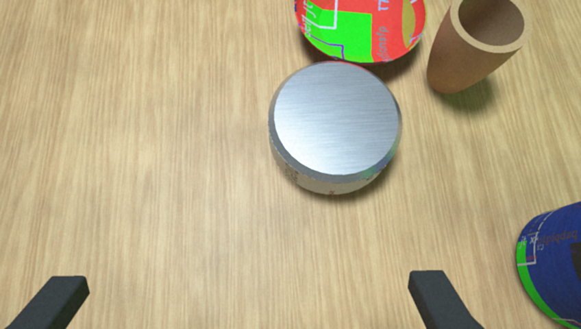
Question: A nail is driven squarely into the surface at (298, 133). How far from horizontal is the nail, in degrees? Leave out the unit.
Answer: 90

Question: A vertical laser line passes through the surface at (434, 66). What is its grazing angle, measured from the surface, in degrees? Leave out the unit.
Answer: 11

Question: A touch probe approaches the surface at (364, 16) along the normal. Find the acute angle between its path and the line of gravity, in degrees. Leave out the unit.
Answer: 0

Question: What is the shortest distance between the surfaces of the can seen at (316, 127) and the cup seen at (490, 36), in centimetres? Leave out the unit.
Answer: 4.0

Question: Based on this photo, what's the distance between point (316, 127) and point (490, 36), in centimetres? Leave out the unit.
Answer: 13.8

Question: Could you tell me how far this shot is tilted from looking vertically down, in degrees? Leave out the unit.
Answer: 19

